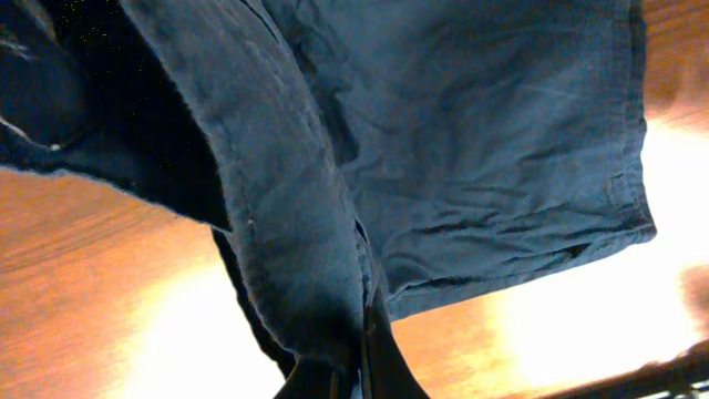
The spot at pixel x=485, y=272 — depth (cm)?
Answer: approximately 30.0 centimetres
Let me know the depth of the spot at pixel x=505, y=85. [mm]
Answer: approximately 248 millimetres
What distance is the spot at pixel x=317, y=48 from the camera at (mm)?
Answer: approximately 249 millimetres
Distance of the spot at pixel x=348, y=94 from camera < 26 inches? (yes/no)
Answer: yes
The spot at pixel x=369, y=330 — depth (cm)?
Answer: approximately 7.7 centimetres
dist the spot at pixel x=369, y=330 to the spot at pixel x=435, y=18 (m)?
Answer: approximately 0.231 metres
